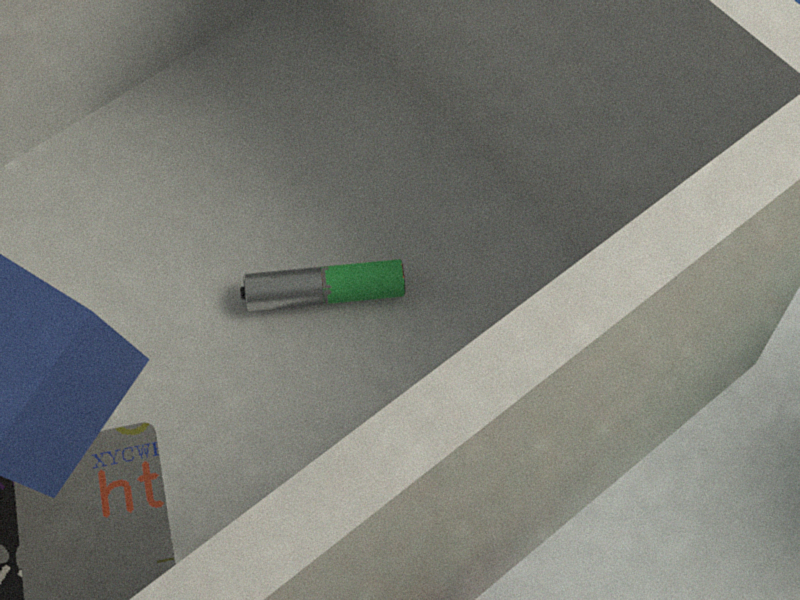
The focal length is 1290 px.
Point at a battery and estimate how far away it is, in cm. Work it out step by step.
Location: (323, 285)
Endpoints: (240, 293), (404, 277)
Span in the image = sqrt((404 - 240)^2 + (293 - 277)^2) = 165 px
Actual span: about 4.5 cm
Distance from the camera = focal length * actual span / span in the image = 1290 * 4.5 / 165 = 35.2 cm
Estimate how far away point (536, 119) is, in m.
0.348
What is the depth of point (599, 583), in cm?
32.6
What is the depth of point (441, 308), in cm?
36.1
